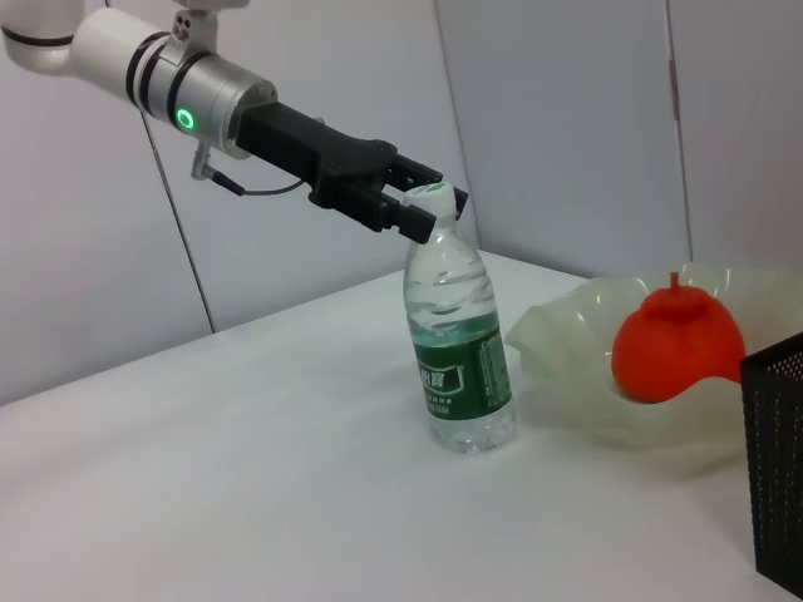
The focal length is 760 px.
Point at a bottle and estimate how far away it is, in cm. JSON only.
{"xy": [449, 301], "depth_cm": 47.3}
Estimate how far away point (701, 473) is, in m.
0.443
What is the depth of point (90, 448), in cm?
65.6
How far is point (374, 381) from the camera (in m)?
0.663
